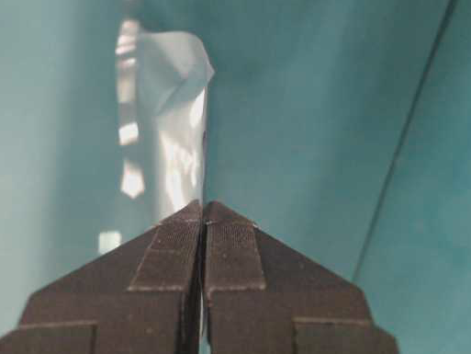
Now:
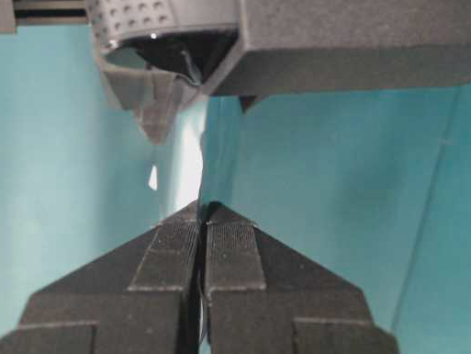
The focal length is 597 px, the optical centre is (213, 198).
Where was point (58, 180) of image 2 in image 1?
[40, 175]
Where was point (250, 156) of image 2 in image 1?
[233, 165]
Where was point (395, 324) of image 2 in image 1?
hidden
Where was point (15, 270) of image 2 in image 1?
out of view
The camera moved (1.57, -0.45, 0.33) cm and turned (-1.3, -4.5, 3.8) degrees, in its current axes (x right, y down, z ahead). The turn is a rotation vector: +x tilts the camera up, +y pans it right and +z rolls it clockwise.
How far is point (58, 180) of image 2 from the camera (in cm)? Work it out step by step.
In image 1: (40, 175)
Lens distortion: small
Corrected for the turn = (40, 175) rotated by (1.3, 4.5, -3.8) degrees = (88, 172)
Parallax in x = 88 - 58 = 30 px
Pixels from centre = 88 - 213 = -125 px
Depth = (focal length * move right - pixels from centre * move ahead) / parallax = (597 * 1.57 - (-125) * 0.33) / 30 = (937.29 - (-41.25)) / 30 = 978.54 / 30 = 32.6 cm
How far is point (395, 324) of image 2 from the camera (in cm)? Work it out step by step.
In image 1: hidden, so can't triangulate
Depth ≈ 38.8 cm
